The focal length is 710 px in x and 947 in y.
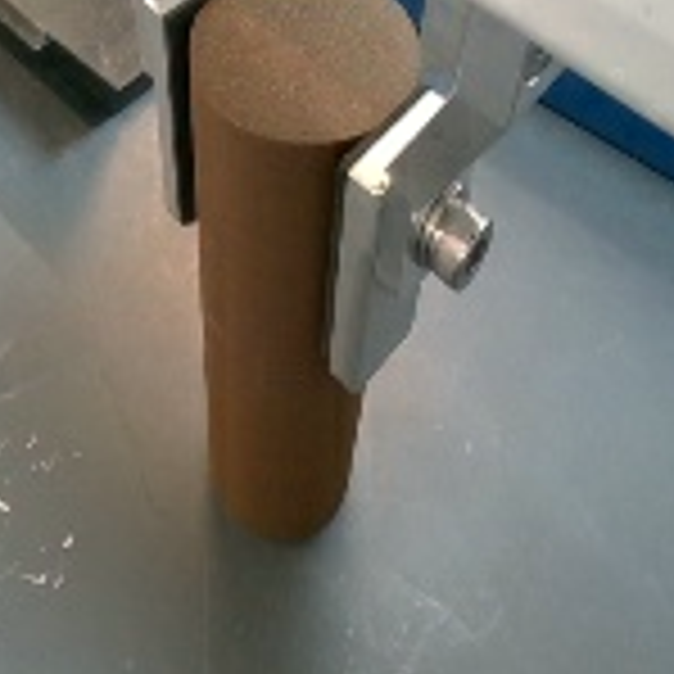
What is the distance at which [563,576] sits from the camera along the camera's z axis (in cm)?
19.3

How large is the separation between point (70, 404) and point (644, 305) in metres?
0.185

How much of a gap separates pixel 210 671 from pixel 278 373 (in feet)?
0.207

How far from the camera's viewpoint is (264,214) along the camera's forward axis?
0.404 feet

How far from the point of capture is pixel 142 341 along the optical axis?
216 millimetres

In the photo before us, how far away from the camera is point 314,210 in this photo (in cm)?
12.2

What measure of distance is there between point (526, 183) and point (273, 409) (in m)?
0.149

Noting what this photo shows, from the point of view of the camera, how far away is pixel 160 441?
0.200 metres

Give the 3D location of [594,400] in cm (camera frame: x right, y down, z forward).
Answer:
(7.7, 1.5, 22.3)

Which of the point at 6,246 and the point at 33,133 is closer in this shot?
the point at 6,246

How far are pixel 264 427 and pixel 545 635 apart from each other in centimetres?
8.4

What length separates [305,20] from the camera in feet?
0.420

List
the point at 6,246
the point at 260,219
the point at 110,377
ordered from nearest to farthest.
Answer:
the point at 260,219 → the point at 110,377 → the point at 6,246

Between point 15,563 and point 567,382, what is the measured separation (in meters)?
0.166

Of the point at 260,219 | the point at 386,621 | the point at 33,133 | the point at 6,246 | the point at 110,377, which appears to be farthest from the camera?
the point at 33,133

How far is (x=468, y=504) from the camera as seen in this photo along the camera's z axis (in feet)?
0.657

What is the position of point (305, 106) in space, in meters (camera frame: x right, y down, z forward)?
(-0.005, -0.028, 0.117)

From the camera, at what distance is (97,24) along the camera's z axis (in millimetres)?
283

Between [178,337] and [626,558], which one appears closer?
[626,558]

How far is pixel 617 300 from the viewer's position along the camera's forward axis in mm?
244

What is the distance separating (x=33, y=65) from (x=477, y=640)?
23.3 centimetres

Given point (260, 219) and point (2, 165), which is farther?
point (2, 165)

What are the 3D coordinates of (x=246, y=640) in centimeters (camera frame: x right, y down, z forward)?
(-2.3, 5.8, 17.4)
